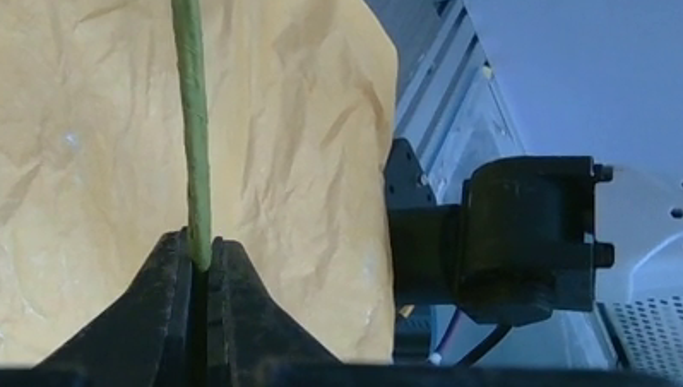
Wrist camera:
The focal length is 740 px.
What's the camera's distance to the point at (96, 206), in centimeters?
31.5cm
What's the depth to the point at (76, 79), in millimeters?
312mm
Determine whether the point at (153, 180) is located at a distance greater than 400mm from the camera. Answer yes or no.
No
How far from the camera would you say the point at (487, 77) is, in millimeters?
740mm
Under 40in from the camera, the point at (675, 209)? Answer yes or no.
Yes
